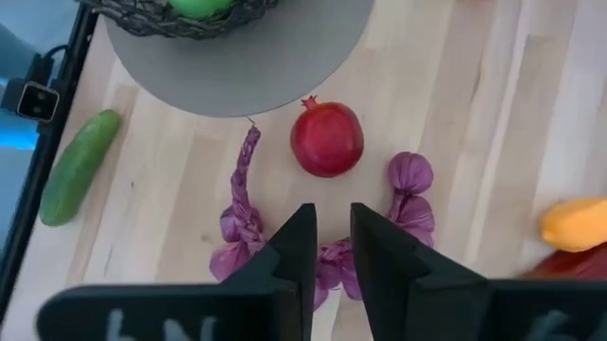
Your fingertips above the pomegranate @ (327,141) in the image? no
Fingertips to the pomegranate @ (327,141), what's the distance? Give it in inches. 8.1 inches
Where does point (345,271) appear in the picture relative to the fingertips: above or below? below
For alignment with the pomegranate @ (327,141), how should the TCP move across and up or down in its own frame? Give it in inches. right by 0.5 inches / down by 1.0 inches
